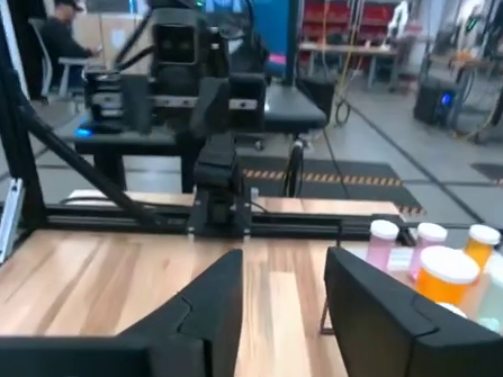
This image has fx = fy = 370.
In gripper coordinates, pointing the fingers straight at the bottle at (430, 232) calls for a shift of 170 millimeters to the right and 103 millimeters down.
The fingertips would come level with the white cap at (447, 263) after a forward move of 179 millimeters.
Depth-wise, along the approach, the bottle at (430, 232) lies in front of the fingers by 237 millimeters.
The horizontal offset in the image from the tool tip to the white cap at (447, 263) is 158 millimeters to the right.
